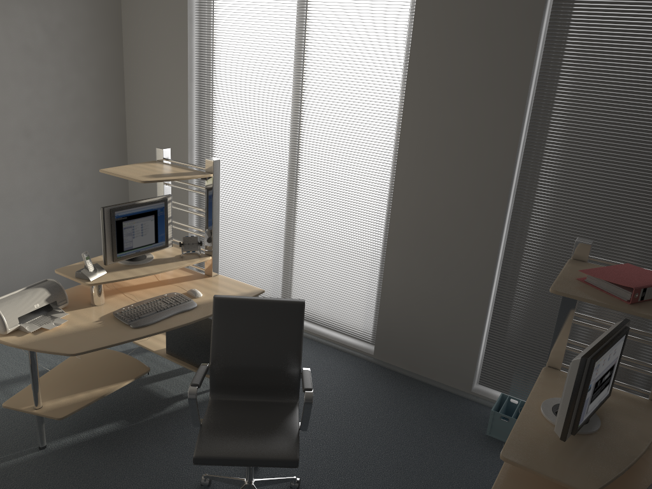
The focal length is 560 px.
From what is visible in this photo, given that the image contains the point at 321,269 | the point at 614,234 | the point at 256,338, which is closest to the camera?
the point at 256,338

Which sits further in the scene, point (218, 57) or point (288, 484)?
point (218, 57)

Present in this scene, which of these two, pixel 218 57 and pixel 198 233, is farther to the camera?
pixel 218 57

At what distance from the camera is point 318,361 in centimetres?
442

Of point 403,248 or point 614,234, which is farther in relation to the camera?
point 403,248

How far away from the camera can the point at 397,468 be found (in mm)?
3362

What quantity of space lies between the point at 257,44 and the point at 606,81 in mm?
2518

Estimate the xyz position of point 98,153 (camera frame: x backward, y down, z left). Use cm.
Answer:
(-515, -83, 208)

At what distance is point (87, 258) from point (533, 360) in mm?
2990

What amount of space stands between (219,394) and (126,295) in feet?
3.38

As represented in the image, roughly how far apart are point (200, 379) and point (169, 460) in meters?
0.88

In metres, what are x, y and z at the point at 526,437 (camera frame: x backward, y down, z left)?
(-2.31, 0.79, -0.82)

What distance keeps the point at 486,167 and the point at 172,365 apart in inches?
104

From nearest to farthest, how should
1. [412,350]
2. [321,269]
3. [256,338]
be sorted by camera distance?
[256,338], [412,350], [321,269]

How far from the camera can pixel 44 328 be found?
3.12 m

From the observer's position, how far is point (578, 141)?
338 cm

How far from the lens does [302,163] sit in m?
4.61

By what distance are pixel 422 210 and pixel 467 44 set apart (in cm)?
111

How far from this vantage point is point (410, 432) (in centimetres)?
369

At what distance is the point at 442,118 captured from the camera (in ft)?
12.2

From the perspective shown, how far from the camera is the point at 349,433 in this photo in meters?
3.63

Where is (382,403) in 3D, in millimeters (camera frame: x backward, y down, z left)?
(-3968, 1116, -396)

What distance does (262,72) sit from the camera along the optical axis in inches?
181
